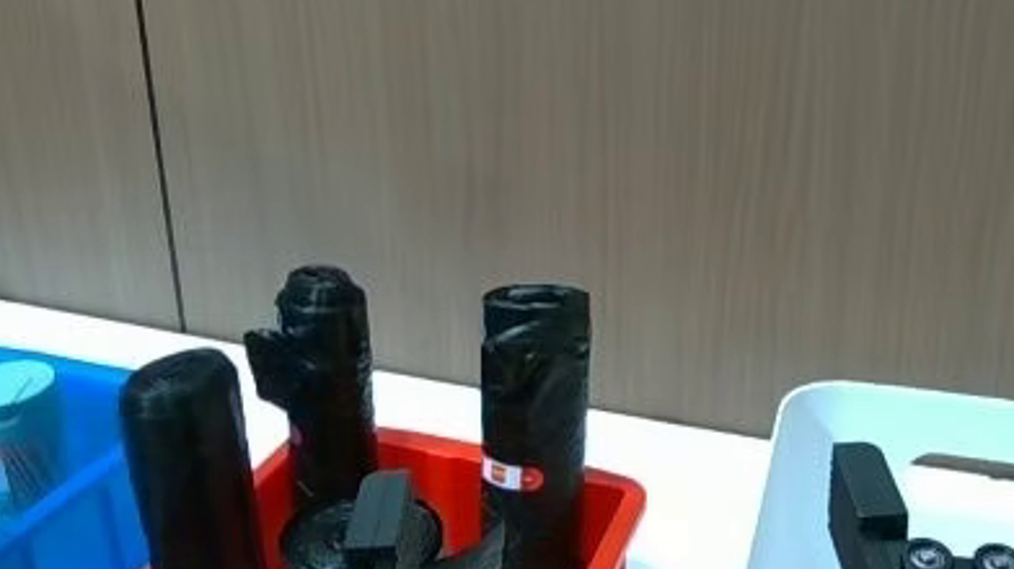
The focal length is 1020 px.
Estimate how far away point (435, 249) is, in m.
0.661
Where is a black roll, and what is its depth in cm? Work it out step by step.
Pixel: (182, 407)
Opposite edges: (152, 564), (260, 552)
Span in pixels = √((260 - 152)² + (564 - 552)²) = 109 px
Actual span ≈ 3.8 cm
Distance from the camera = focal length · actual span / span in pixels = 1020 · 3.8 / 109 = 35.6 cm
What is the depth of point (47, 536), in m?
0.443
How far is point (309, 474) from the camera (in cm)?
46.0
